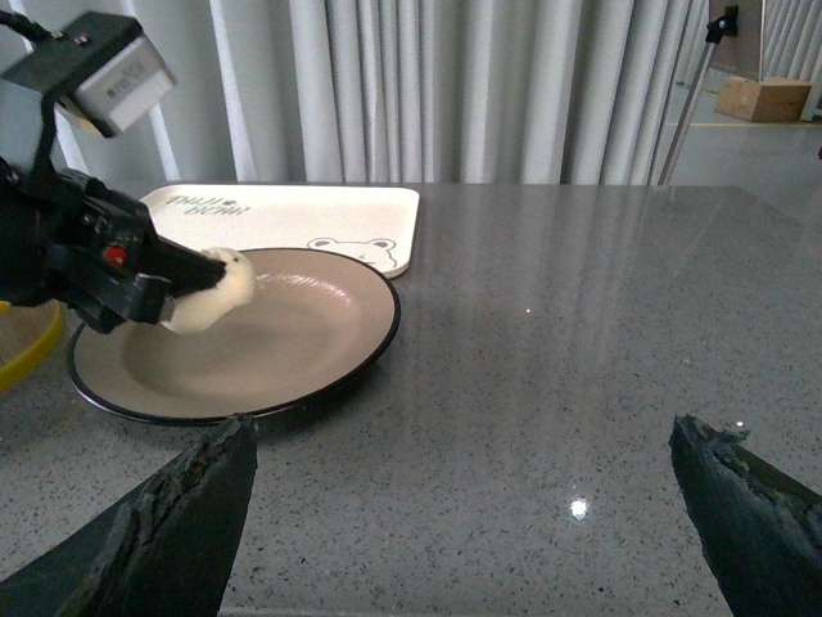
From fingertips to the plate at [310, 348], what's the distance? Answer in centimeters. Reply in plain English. About 28.9 centimetres straight-line.
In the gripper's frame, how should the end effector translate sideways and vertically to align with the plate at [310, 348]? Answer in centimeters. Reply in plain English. The gripper should go 8.4 centimetres to the left and 14.1 centimetres down.
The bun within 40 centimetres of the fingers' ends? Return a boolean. True
